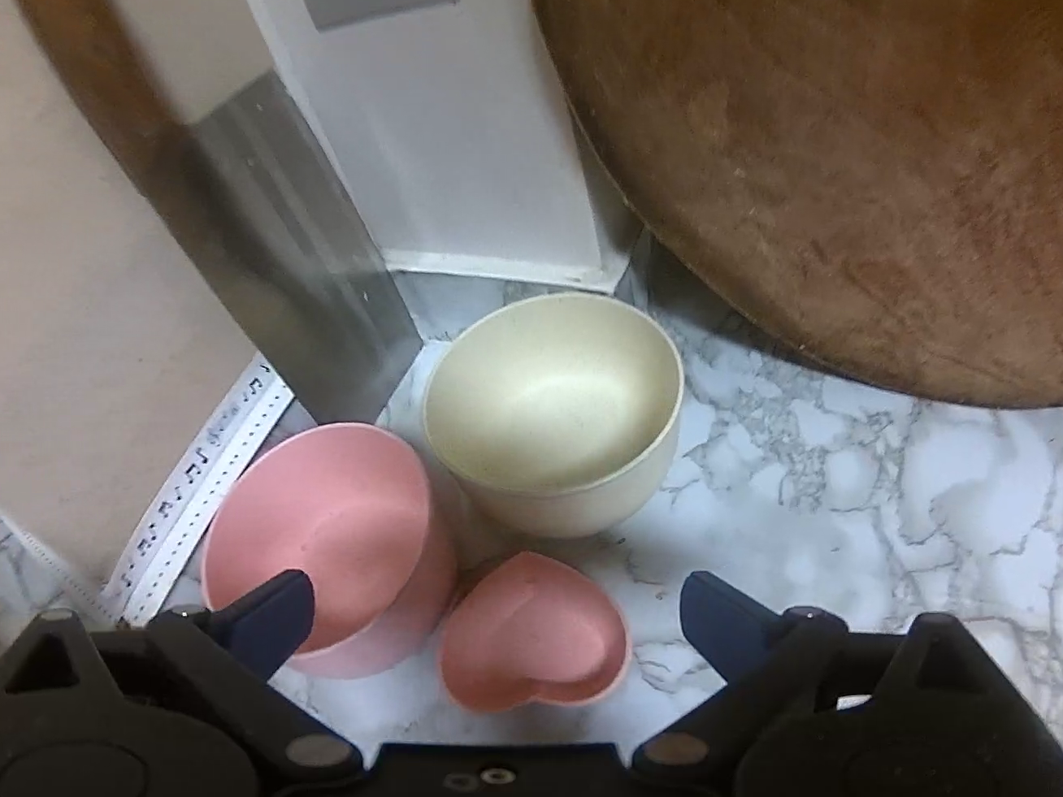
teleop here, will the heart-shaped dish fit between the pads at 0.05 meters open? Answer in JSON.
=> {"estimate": false}
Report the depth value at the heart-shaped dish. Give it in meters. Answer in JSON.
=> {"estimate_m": 0.242}
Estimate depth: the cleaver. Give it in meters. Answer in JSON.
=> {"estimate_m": 0.264}
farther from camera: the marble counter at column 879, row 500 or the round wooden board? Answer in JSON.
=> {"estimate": "marble counter"}
